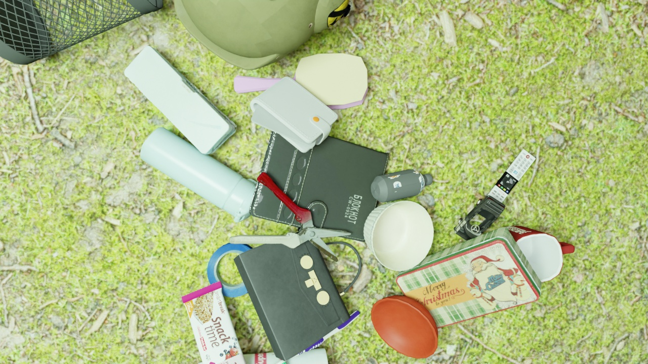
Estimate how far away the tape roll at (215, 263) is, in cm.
80.4
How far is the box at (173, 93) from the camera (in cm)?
76.3
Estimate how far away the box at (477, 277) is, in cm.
74.3
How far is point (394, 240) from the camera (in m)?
0.741
